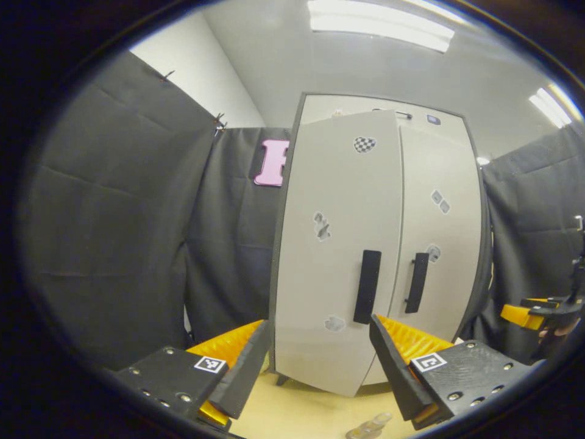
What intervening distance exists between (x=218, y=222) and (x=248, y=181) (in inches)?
10.87

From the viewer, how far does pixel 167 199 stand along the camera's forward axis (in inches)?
30.20

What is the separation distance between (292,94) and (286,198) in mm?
1760

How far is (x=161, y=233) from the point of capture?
0.727 metres

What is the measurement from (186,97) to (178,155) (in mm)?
401

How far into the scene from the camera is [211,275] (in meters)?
0.856

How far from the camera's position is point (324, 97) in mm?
432

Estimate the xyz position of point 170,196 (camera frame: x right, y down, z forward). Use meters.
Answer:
(-0.576, -0.123, 0.785)

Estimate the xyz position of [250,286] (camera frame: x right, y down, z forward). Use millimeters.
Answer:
(-200, 344, 833)

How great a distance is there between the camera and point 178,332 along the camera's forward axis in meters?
0.691

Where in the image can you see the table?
(295, 414)

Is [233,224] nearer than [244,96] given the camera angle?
Yes

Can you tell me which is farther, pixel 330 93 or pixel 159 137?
pixel 159 137

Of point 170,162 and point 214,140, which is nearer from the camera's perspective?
point 170,162

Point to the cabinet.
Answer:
(378, 244)

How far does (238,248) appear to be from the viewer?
878mm

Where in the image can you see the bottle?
(368,425)

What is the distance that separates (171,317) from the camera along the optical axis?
686 millimetres

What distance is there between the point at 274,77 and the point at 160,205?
5.151 ft

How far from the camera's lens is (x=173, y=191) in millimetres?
797
